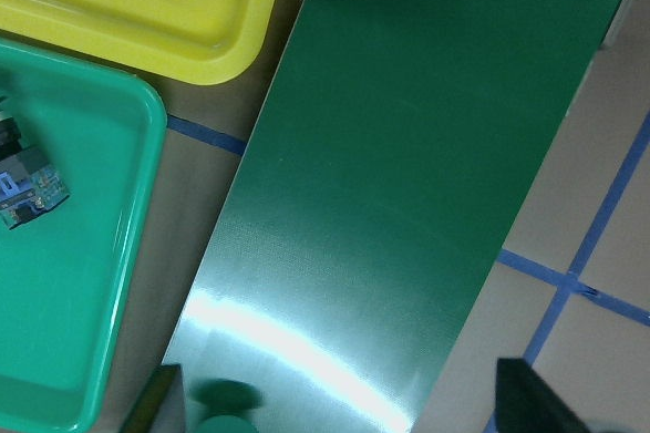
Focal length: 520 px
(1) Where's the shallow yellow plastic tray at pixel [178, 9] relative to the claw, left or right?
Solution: Should be left.
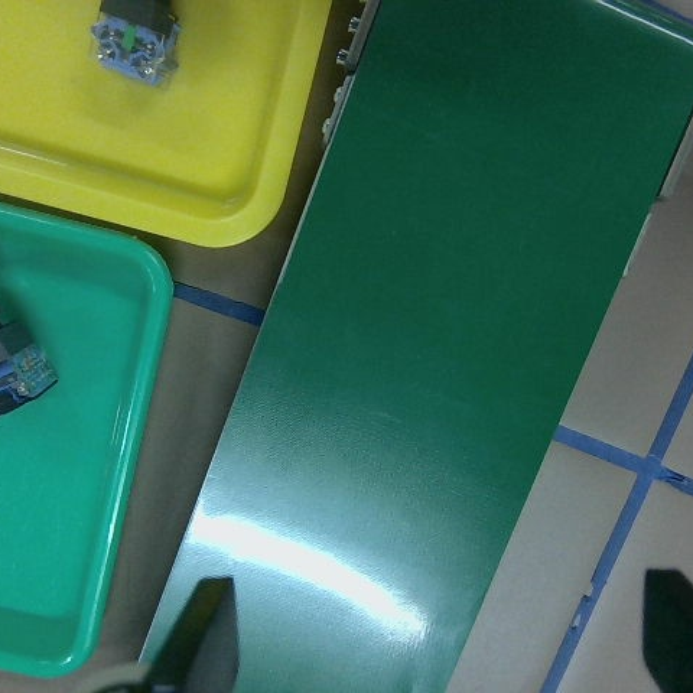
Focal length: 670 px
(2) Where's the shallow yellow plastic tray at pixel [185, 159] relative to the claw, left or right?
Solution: Should be left.
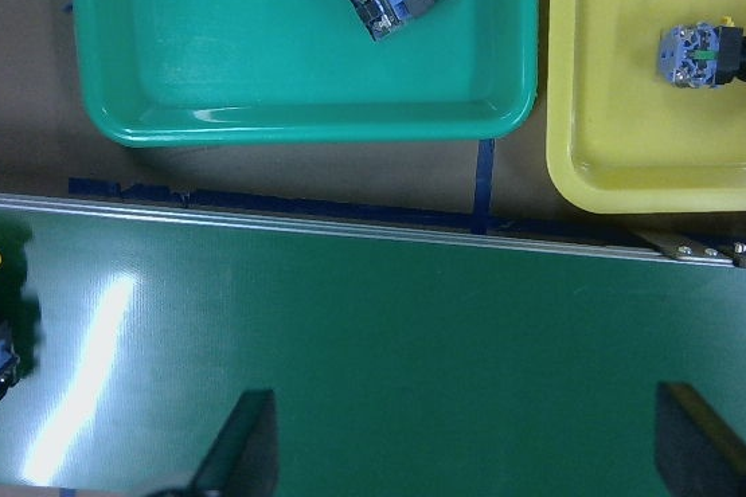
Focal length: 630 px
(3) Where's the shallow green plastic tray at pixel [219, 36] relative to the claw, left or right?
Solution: Should be left.
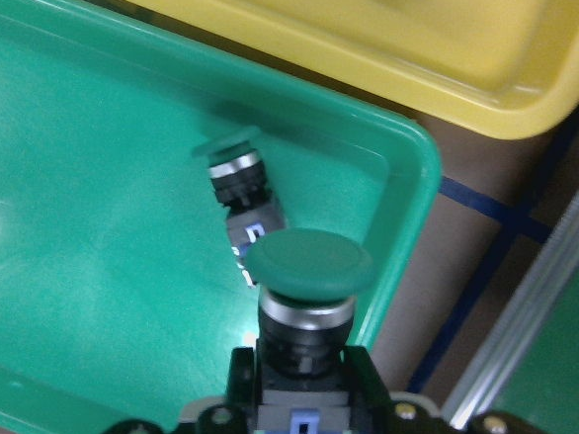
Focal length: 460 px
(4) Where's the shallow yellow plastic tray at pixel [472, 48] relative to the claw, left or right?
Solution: Should be right.
